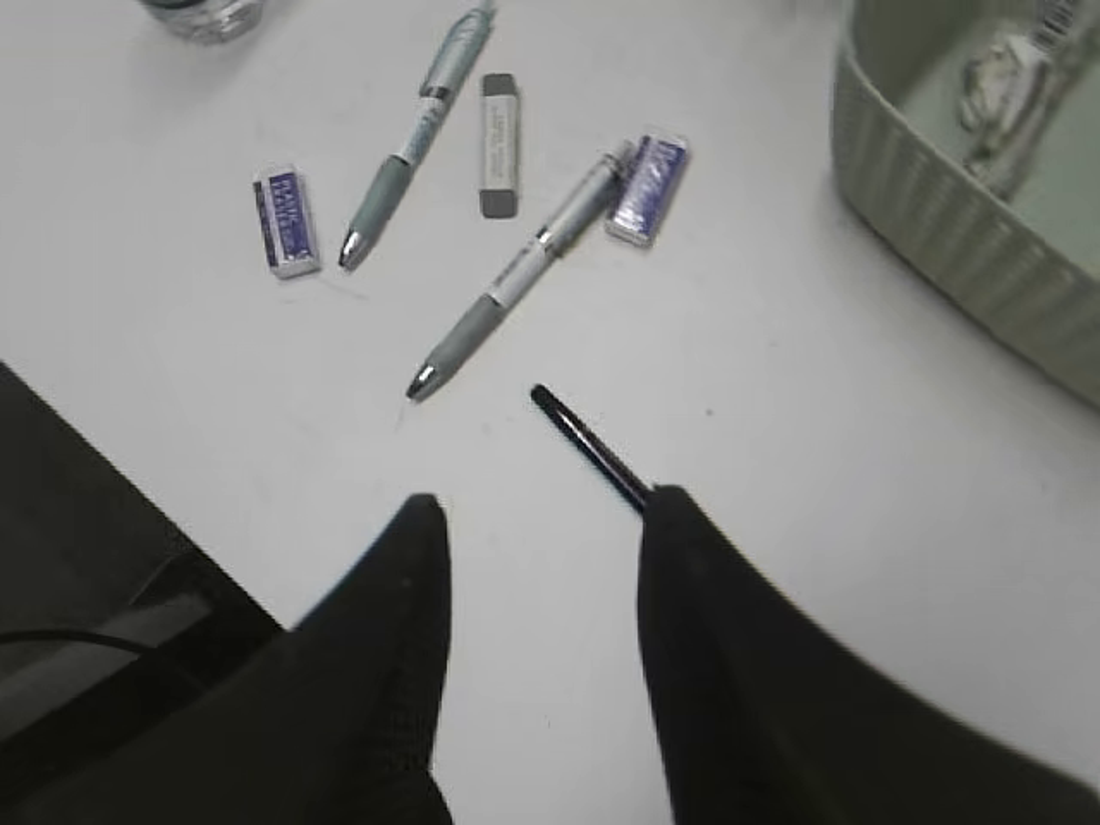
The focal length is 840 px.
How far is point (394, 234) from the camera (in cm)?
37.0
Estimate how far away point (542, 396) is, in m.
0.339
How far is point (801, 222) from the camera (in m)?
0.348
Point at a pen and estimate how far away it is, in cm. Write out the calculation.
Pixel: (602, 184)
Opposite edges: (414, 399), (632, 151)
Size in pixels = √((632 − 414)² + (399 − 151)²) = 330 px
Real size ≈ 14.0 cm
Distance = focal length × real size / size in pixels = 840 × 14.0 / 330 = 35.6 cm
